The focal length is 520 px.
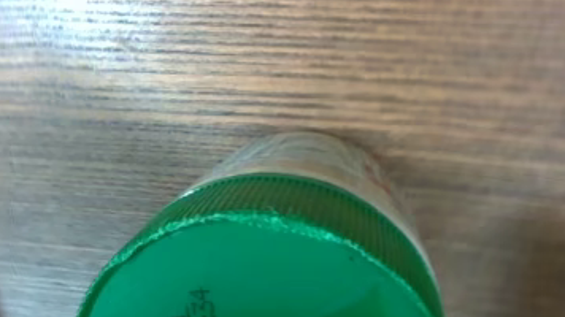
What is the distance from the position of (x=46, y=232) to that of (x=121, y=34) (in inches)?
2.92

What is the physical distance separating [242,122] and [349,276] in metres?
0.093

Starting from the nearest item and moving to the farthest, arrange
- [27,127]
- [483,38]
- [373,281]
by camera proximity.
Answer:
[373,281]
[483,38]
[27,127]

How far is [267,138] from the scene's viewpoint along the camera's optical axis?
15.1 centimetres

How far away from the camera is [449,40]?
5.78 inches

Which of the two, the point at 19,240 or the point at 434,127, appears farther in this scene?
the point at 19,240

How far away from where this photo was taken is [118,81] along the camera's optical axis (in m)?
0.162

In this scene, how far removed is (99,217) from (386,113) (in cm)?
10.0

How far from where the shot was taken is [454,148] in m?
0.152

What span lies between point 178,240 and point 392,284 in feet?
0.102

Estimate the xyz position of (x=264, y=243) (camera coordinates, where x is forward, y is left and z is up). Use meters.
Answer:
(0.072, 0.003, -0.012)

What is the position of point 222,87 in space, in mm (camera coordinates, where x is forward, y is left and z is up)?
(158, 18, 21)

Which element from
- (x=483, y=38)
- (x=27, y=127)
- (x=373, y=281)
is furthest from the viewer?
(x=27, y=127)

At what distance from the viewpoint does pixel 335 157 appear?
12.2 cm

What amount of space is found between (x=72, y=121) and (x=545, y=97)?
14.2 cm

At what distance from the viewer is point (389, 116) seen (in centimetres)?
15.3

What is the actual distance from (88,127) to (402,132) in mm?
99

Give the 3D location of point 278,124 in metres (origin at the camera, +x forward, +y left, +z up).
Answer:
(0.158, 0.001, 0.010)

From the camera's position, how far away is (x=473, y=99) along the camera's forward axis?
149mm

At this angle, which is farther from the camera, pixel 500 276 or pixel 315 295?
pixel 500 276

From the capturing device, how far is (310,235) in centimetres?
7.1

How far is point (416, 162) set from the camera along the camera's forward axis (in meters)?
0.154

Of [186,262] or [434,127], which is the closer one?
[186,262]
